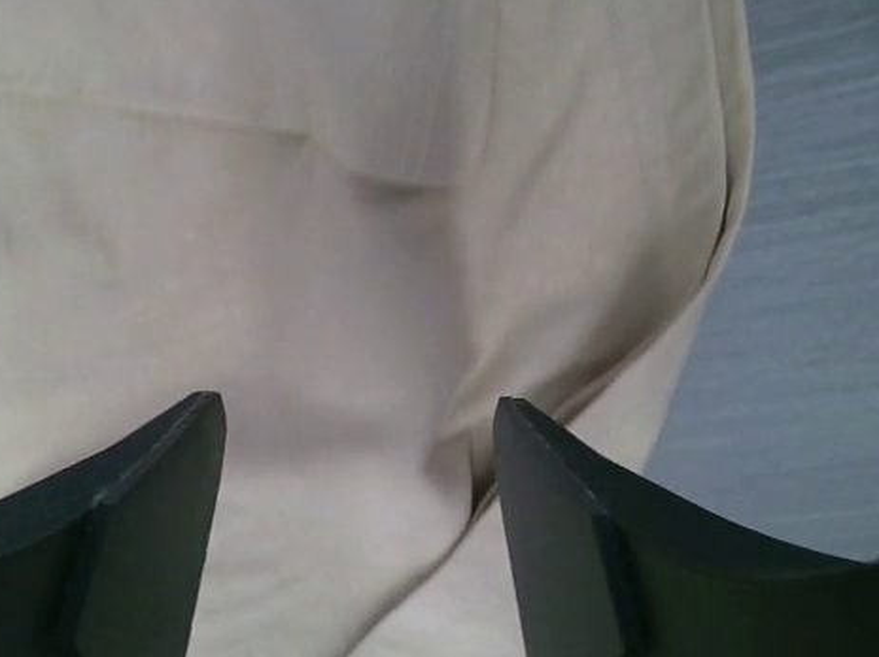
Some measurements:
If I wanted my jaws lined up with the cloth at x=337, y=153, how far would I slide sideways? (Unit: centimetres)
0.6 cm left

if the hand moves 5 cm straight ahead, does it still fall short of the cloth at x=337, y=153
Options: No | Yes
Yes

